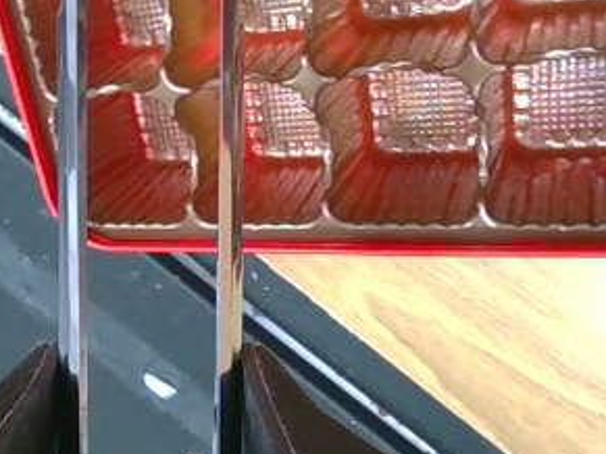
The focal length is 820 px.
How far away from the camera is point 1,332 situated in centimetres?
37.3

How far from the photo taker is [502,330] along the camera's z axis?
29.7cm

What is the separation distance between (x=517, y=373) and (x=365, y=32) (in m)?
0.14

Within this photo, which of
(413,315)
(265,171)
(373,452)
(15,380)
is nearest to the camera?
(373,452)

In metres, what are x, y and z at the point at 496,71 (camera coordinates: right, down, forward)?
(0.055, -0.045, 0.249)

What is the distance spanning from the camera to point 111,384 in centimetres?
36.7

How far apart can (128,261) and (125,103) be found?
0.08 m

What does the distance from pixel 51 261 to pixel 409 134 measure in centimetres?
17.0

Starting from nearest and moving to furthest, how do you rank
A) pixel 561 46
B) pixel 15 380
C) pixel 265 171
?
pixel 15 380 < pixel 561 46 < pixel 265 171

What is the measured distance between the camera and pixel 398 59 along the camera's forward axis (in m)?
0.25

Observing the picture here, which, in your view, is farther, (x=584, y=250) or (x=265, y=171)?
(x=265, y=171)

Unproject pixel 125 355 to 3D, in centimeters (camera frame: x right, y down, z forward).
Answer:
(-7.9, 5.7, 35.7)

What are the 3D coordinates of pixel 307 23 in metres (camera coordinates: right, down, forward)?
(0.001, -0.061, 0.253)

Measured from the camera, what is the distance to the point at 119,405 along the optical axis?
1.213 feet

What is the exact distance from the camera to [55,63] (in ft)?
0.80

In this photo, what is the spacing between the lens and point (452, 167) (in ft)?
0.85

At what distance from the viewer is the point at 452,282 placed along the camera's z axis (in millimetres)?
294

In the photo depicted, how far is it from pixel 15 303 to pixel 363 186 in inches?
7.57

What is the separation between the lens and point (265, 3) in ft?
0.86

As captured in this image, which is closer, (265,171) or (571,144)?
(571,144)

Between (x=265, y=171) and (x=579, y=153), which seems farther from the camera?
(x=265, y=171)

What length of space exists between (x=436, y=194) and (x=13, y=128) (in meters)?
0.18

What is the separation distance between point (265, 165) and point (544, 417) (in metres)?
0.14
